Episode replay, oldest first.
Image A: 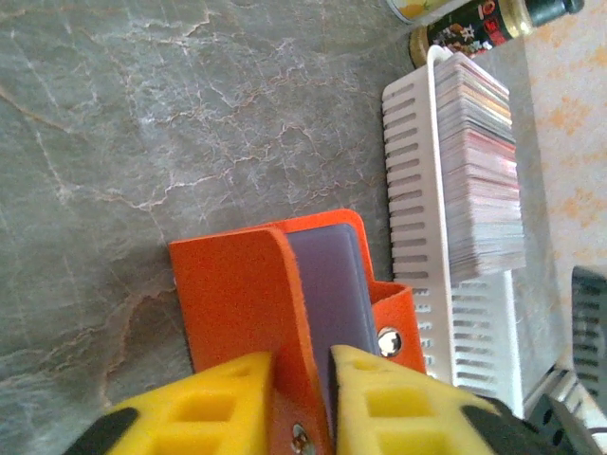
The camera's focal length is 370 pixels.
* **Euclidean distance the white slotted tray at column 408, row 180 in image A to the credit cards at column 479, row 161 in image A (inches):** 1.6
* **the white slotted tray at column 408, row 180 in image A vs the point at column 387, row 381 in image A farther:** white slotted tray at column 408, row 180 in image A
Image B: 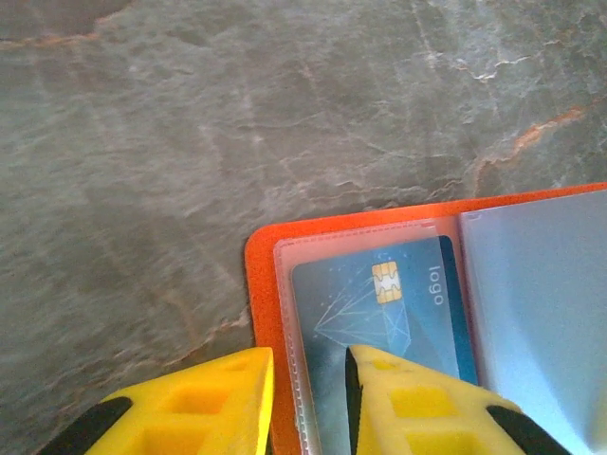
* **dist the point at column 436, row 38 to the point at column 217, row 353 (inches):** 5.0
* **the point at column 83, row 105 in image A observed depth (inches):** 4.8
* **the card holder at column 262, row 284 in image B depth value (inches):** 3.8
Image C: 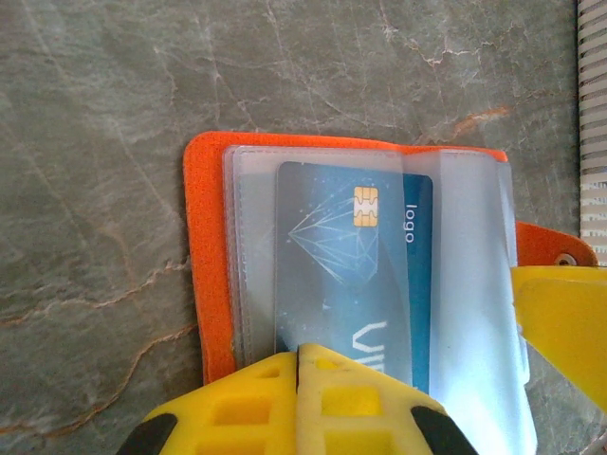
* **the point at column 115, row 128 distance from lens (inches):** 3.1
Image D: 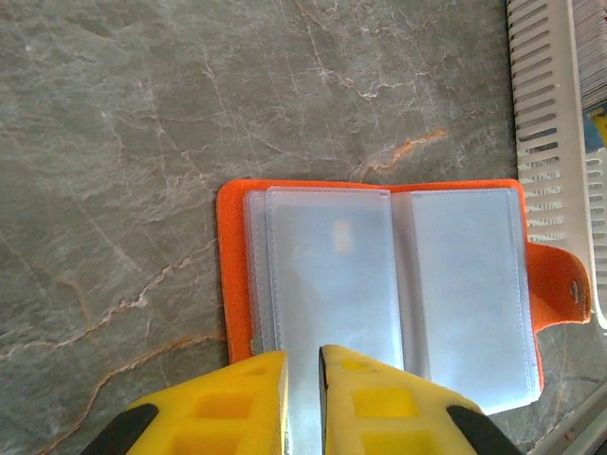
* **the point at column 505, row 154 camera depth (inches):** 9.8
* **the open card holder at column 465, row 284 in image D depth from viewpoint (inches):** 6.1
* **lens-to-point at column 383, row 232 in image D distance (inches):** 5.6
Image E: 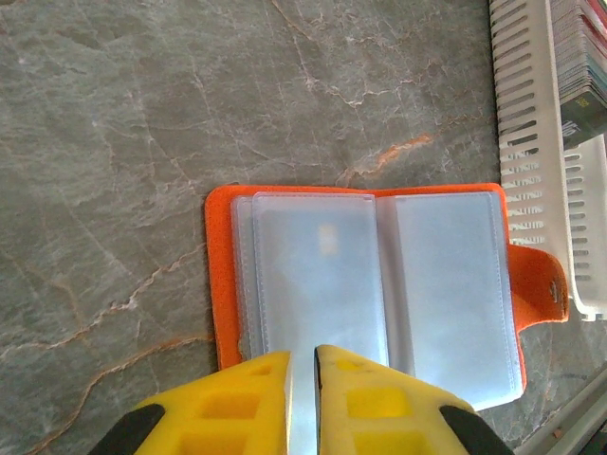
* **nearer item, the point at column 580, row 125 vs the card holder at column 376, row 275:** card holder at column 376, row 275
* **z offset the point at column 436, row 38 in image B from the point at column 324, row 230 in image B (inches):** 1.0
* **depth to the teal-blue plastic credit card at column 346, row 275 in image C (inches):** 4.0
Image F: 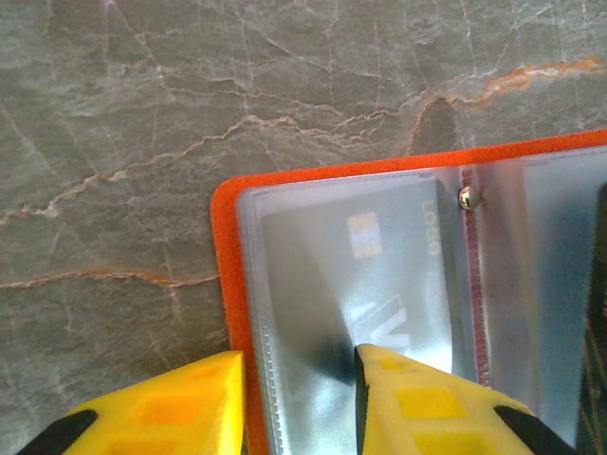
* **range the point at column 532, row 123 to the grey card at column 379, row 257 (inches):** 2.9
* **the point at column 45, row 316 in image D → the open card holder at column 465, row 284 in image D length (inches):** 5.7
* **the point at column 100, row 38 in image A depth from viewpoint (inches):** 5.1
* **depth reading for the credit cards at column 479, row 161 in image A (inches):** 8.4
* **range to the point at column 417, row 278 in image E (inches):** 6.1
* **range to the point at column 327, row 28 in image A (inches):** 8.7
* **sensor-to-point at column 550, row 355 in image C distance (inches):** 3.8
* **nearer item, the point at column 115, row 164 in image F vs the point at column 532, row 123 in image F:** point at column 115, row 164 in image F
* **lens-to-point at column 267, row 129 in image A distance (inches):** 7.0
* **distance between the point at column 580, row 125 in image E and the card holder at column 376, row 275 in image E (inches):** 8.8
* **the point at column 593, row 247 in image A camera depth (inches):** 20.9
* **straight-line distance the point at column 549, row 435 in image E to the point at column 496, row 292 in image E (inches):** 7.0
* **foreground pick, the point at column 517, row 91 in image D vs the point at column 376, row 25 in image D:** point at column 376, row 25 in image D
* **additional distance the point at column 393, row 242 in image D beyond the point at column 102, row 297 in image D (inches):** 2.0
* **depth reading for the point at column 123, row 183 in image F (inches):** 3.3
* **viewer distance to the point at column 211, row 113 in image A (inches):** 6.2
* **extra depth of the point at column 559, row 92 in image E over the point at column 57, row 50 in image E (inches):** 5.4
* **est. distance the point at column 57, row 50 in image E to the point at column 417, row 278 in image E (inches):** 5.6
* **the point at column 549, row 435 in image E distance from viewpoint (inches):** 10.4
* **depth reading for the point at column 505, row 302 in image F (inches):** 4.2
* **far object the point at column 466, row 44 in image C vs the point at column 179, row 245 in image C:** point at column 466, row 44 in image C
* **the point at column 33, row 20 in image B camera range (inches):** 3.2
